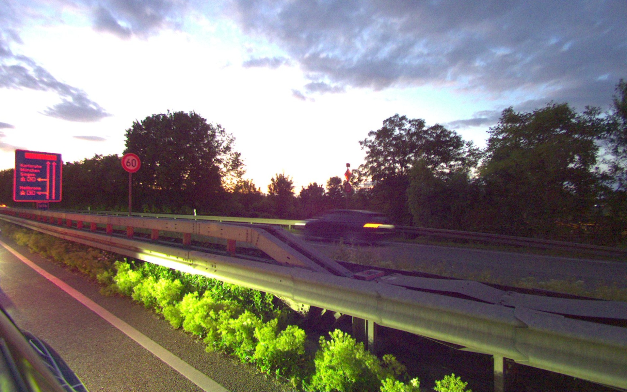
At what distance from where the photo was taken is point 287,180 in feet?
138

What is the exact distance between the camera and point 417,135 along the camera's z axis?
32.8 metres

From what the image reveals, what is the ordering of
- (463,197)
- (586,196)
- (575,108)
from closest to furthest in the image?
(575,108) → (586,196) → (463,197)

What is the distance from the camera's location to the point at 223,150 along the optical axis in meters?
34.0

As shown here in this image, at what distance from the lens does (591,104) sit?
13341 millimetres

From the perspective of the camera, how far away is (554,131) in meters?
14.0

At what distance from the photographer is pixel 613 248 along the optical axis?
35.3 feet

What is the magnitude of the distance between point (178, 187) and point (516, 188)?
29.7 meters

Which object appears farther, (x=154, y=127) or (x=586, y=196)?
(x=154, y=127)

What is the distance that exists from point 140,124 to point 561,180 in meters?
39.4

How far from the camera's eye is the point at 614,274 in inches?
310

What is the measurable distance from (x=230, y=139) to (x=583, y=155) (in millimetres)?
31119

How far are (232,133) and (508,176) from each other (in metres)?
28.1

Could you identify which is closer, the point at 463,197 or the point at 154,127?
the point at 463,197

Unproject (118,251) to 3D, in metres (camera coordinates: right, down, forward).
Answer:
(-3.81, 1.10, 6.53)

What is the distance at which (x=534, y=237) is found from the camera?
1518cm

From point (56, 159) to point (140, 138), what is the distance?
16.1 m

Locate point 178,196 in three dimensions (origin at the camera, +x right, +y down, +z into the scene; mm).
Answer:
(-14357, 184, 35992)

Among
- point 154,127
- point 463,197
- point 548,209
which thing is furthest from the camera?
point 154,127

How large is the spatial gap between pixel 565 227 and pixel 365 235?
8.95 meters

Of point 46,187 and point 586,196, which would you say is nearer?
point 586,196

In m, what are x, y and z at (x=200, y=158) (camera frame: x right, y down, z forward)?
(-10.95, -3.53, 33.00)

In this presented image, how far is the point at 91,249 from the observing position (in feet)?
26.2
